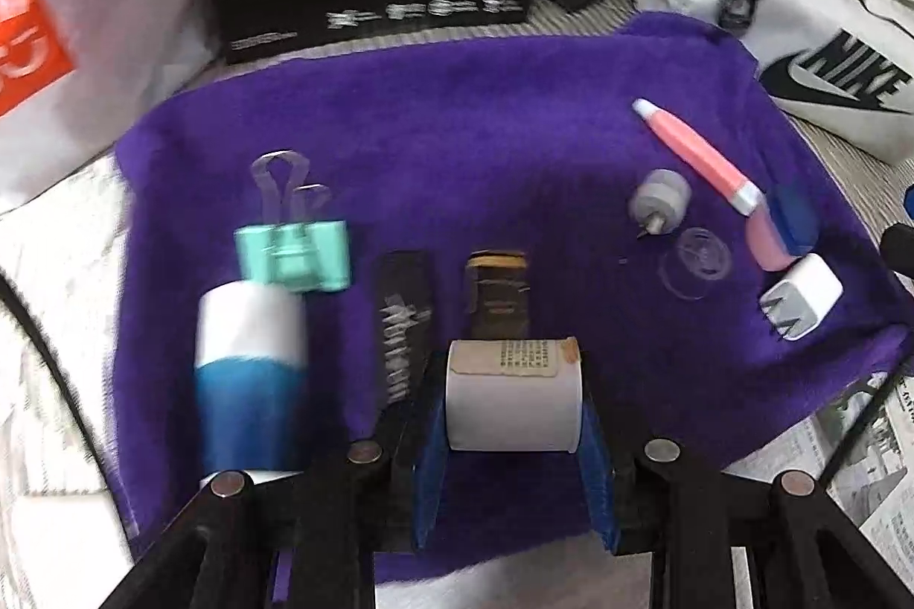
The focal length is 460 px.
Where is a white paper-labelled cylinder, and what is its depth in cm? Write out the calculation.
Position in the image: (516, 394)
Edge pixels: (446, 395), (581, 395)
Apparent span = 581 - 446 = 135 px
True span ≈ 3.1 cm
Distance from the camera = focal length * true span / apparent span = 460 * 3.1 / 135 = 10.6 cm
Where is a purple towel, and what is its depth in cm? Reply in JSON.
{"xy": [516, 142], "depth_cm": 22.1}
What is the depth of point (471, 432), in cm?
10.1
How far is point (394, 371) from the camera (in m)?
0.145
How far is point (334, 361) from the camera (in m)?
0.153
